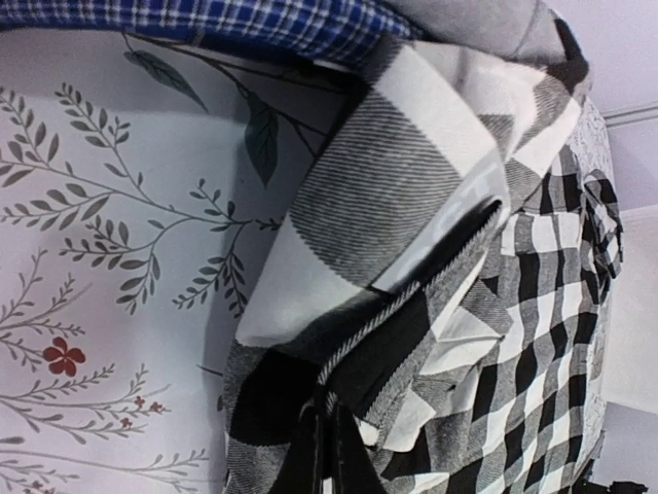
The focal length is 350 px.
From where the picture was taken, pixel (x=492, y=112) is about 8.3 centimetres away.
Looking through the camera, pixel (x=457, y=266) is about 10.1 centimetres away.
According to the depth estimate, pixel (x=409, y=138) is 7.3 centimetres from the camera.
